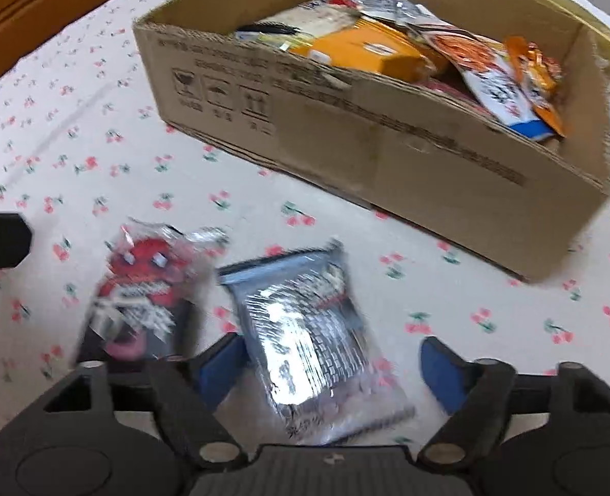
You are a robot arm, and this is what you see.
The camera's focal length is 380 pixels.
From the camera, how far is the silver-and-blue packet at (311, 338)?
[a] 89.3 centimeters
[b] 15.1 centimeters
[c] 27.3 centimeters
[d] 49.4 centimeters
b
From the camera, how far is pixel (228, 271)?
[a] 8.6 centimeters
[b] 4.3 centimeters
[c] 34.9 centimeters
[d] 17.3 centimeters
d
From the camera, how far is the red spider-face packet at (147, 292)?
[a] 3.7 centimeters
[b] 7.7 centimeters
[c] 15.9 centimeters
c
